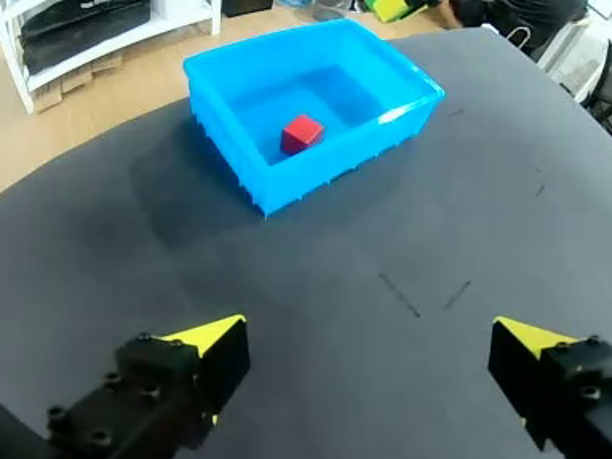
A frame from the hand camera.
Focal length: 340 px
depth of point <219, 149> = 31.9 centimeters
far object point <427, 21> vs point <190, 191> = point <427, 21>
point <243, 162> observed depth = 26.5 centimeters
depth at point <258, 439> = 20.8 centimeters
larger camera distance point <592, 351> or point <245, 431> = point <245, 431>
